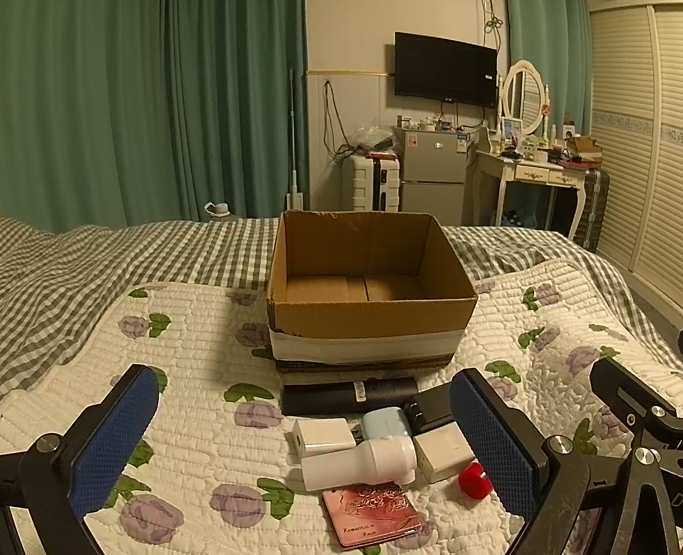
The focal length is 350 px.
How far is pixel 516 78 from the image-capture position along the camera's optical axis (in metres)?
1.936

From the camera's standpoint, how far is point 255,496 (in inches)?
9.77

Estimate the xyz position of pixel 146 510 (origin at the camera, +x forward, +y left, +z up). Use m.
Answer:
(0.208, 0.152, -0.194)

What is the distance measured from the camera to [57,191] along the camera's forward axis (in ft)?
3.180

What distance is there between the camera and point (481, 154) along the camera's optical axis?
208.3 centimetres

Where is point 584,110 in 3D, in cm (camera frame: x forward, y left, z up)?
(204.5, -195.6, 126.2)

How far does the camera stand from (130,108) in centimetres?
142.5

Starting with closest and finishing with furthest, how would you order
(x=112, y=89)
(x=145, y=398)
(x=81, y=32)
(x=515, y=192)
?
(x=145, y=398) < (x=81, y=32) < (x=112, y=89) < (x=515, y=192)

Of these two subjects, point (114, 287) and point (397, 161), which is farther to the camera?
point (397, 161)

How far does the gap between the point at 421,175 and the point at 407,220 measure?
155.6 centimetres

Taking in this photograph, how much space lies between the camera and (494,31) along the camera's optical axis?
1859mm

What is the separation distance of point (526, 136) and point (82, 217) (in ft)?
8.514

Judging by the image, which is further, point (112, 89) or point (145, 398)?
point (112, 89)

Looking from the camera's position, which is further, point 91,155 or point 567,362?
point 91,155

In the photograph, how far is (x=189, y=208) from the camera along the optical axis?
2.264 metres

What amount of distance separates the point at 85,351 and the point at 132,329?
0.075 metres

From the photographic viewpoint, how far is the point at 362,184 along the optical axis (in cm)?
188.3

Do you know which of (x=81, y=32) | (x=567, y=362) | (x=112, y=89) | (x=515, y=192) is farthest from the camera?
(x=515, y=192)

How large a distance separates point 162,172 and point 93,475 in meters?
2.262

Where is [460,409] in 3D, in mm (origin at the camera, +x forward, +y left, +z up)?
(102, -38, -41)

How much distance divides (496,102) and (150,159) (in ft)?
7.381

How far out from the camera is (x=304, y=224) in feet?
1.562

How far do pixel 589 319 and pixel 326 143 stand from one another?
203.8 cm
